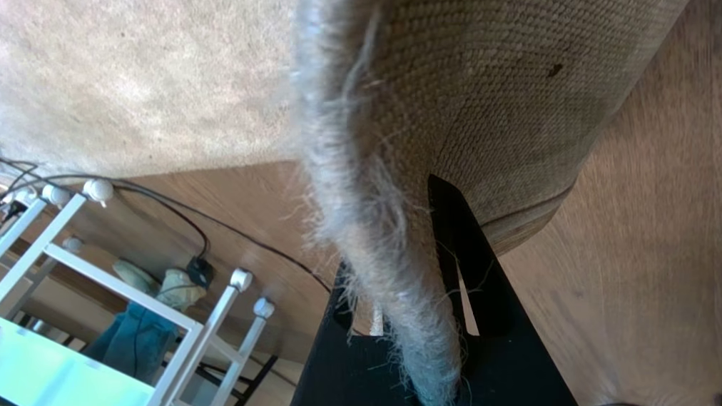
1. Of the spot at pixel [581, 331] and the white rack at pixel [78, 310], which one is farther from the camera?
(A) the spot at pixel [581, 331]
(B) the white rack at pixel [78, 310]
(B) the white rack at pixel [78, 310]
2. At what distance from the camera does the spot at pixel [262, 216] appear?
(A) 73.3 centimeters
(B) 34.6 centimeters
(A) 73.3 centimeters
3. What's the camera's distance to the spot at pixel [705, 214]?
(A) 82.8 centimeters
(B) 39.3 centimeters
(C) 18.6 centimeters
(B) 39.3 centimeters
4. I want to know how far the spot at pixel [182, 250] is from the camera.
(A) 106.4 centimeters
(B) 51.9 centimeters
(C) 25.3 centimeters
(A) 106.4 centimeters
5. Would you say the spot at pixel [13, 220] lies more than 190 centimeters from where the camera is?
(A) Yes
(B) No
(B) No
